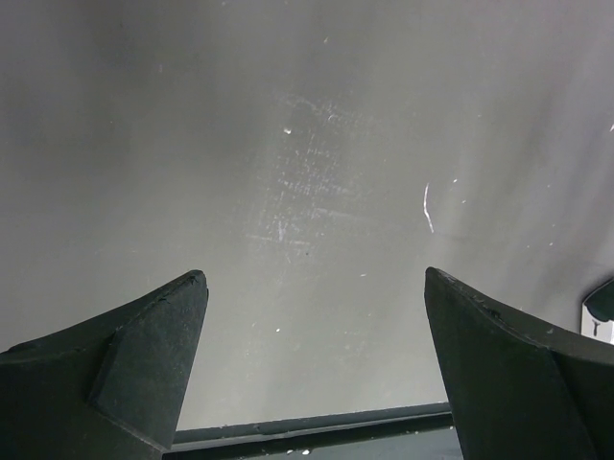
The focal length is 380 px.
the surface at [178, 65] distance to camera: 0.170 m
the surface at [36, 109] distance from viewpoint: 0.158 m
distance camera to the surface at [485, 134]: 0.255 m
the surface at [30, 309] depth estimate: 0.193 m
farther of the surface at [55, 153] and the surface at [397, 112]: The surface at [397, 112]
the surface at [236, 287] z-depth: 0.234 m
